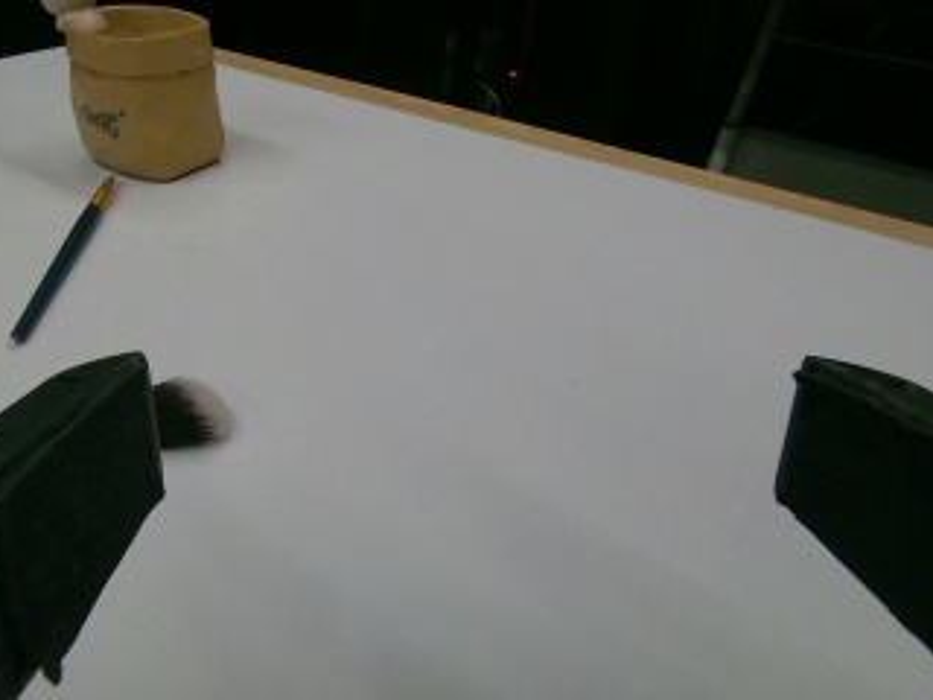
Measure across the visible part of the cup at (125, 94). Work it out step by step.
True size ≈ 7.6 cm
Endpoints: (74, 102), (213, 83)
Apparent size = √((213 - 74)² + (102 - 83)²) = 140 px
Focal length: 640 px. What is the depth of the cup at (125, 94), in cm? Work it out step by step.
Depth = focal length · true size / apparent size = 640 · 7.6 / 140 = 34.7 cm
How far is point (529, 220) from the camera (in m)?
0.34
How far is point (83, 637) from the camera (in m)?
0.15
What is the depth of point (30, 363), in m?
0.23
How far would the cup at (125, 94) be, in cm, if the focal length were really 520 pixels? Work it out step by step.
Depth = focal length · true size / apparent size = 520 · 7.6 / 140 = 28.2 cm
